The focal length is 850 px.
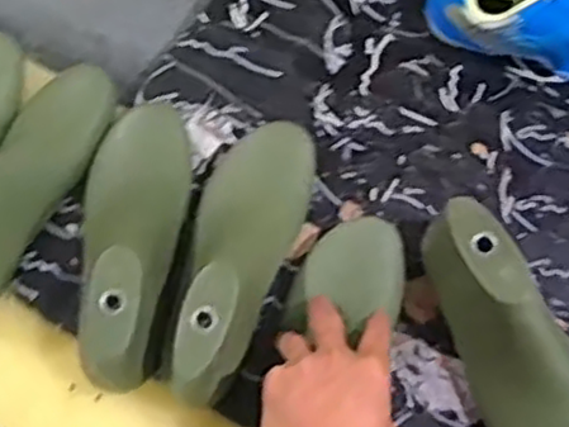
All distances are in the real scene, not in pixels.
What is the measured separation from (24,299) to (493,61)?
414mm

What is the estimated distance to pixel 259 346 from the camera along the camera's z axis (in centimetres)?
60.0

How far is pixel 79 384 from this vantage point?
0.605 meters

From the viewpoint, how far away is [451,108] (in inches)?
27.12

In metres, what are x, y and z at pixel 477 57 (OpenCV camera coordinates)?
(0.154, -0.125, 0.699)

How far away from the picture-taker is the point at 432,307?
616mm

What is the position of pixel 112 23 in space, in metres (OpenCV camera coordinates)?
(-0.163, -0.178, 0.791)

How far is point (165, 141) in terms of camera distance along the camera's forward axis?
62.9 cm

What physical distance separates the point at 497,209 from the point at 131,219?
276mm

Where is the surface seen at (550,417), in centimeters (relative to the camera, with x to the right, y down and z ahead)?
(17.1, 13.3, 55.6)

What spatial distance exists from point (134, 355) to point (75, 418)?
3.60 inches

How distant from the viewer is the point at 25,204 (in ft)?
2.009

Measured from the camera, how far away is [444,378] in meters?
0.606

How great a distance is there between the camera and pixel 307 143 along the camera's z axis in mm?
629

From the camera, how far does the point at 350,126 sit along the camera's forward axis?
0.677 metres

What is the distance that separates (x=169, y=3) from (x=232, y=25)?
4.62 inches
